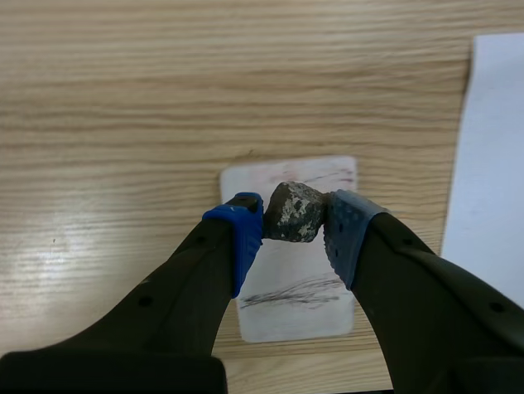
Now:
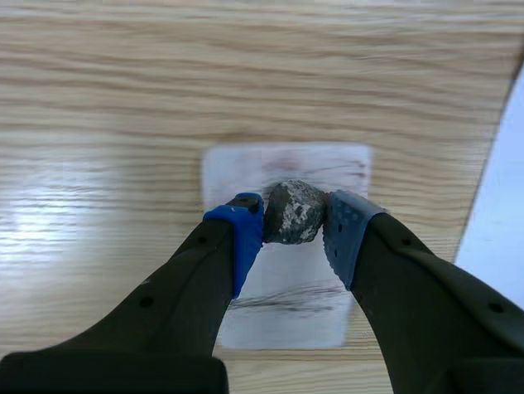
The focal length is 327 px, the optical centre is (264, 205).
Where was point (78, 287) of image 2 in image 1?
[118, 297]
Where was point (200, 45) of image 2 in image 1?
[213, 89]
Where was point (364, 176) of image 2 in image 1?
[352, 181]
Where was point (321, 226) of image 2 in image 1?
[322, 226]
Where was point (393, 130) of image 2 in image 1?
[373, 142]
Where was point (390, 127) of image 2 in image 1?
[370, 140]
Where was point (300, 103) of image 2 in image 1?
[295, 127]
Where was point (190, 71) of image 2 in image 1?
[207, 110]
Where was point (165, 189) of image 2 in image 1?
[190, 206]
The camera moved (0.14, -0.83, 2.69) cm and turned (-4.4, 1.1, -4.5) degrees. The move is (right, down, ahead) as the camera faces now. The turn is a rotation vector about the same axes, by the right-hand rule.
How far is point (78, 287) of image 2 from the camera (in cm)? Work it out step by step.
In image 1: (118, 297)
Lens distortion: small
Without the rotation = (118, 297) rotated by (4.4, -1.1, 4.5) degrees = (107, 259)
Shift in x = 107 - 78 = 29 px
Pixels from centre = 107 - 264 = -157 px
Depth = (focal length × move right - pixels from centre × move ahead) / shift = (327 × 0.14 - (-157) × 2.69) / 29 = (45.78 - (-422.33)) / 29 = 468.11 / 29 = 16.1 cm
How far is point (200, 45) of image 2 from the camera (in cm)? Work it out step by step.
In image 1: (213, 89)
Lens distortion: small
Without the rotation = (213, 89) rotated by (4.4, -1.1, 4.5) degrees = (215, 55)
Shift in x = 215 - 200 = 15 px
Pixels from centre = 215 - 264 = -49 px
Depth = (focal length × move right - pixels from centre × move ahead) / shift = (327 × 0.14 - (-49) × 2.69) / 15 = (45.78 - (-131.81)) / 15 = 177.59 / 15 = 11.8 cm
